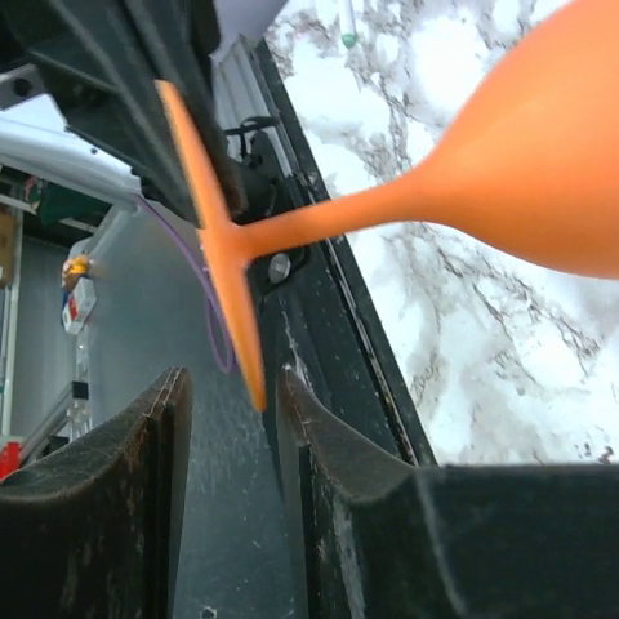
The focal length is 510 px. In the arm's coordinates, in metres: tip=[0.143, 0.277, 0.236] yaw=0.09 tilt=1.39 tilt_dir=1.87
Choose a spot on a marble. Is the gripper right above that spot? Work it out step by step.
Marble: at (529, 364)
Going straight down, the gripper lands at: (547, 449)
Error right in the picture ~ 0.002 m
Error up in the picture ~ 0.049 m
Picture right, in the arm's axes = (cos(yaw), sin(yaw)) = (cos(0.09), sin(0.09)) = (0.996, 0.090)
Picture up, in the arm's axes = (-sin(yaw), cos(yaw)) = (-0.090, 0.996)
Move = error right * picture right + error up * picture up = 0.002 * (0.996, 0.090) + 0.049 * (-0.090, 0.996) = (-0.002, 0.049) m
Target = tip + move = (0.143, 0.277) + (-0.002, 0.049) = (0.141, 0.326) m
Distance to move = sqrt((-0.002)**2 + 0.049**2) = 0.049 m
Lined up (within 0.02 m)? 0.049 >= 0.02, so no
